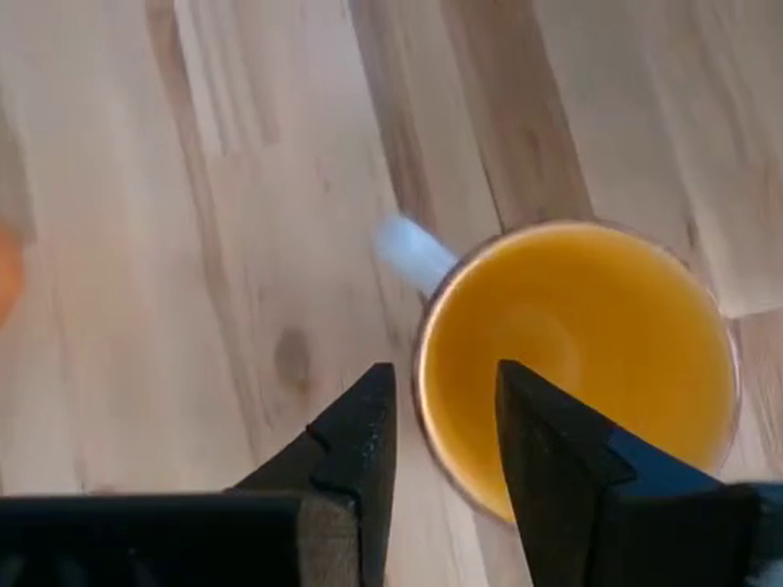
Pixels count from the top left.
How far are the tips of the gripper jaws from the white handle at <411, 251> in m? Round it.
Answer: 0.15 metres
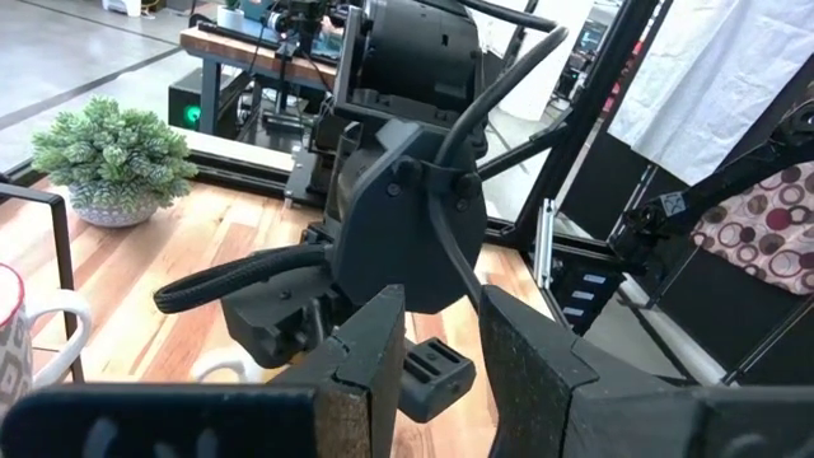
How far are the tips of the gripper jaws from the white handle at <66, 300> in m? Round it.
Answer: 0.24 metres
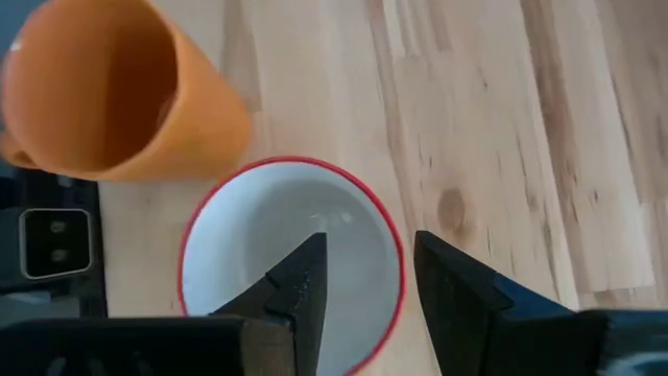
How far are the tips of the gripper jaws from the orange mug at <123, 110> in m? Round it.
Answer: 0.17 metres
